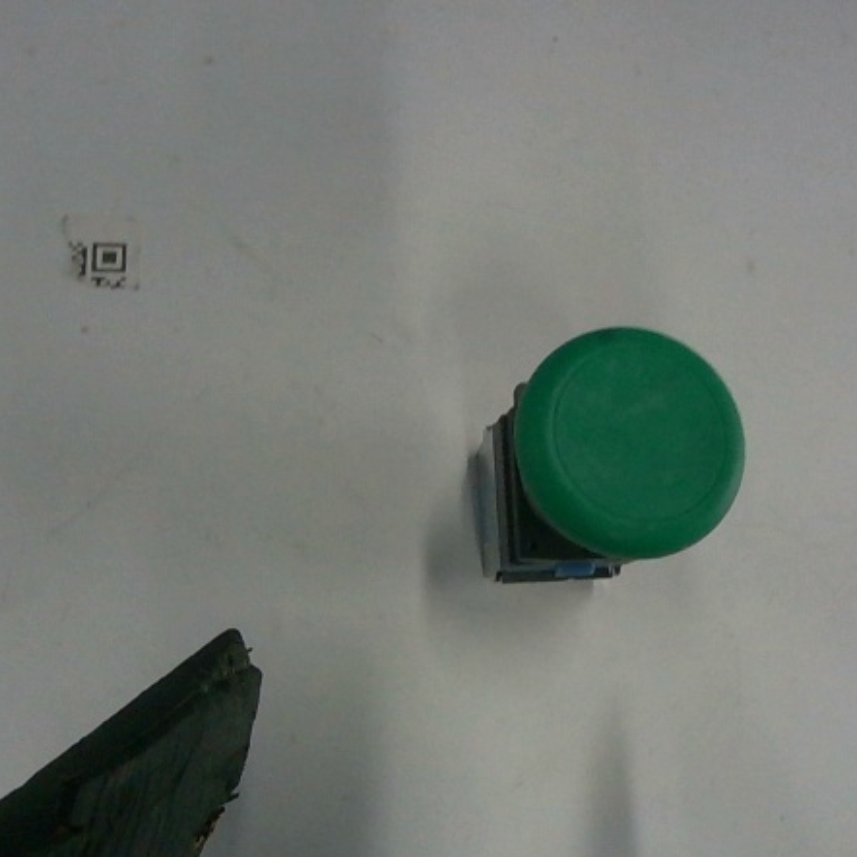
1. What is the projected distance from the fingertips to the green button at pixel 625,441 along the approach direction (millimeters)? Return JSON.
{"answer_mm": 29}
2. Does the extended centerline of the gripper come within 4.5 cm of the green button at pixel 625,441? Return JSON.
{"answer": true}
